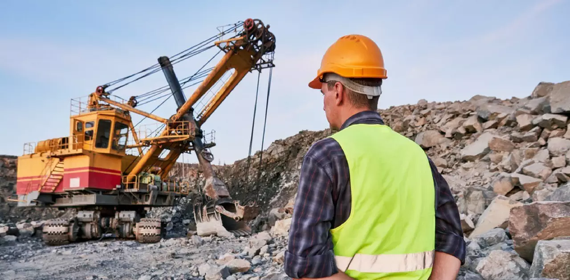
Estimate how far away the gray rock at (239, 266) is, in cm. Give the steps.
Edges: (225, 265), (250, 263)
Physical size ~ 33.9 cm
Size in pixels = sqrt((250 - 225)**2 + (265 - 263)**2) = 25 px
Focal length ~ 400 px
Distance from the camera = focal length * physical size / size in pixels = 400 * 33.9 / 25 = 542.4 cm
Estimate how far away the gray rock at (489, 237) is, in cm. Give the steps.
Edges: (474, 241), (505, 230)
Physical size ~ 36.0 cm
Size in pixels = sqrt((505 - 474)**2 + (241 - 230)**2) = 33 px
Distance from the camera = focal length * physical size / size in pixels = 400 * 36.0 / 33 = 436.4 cm
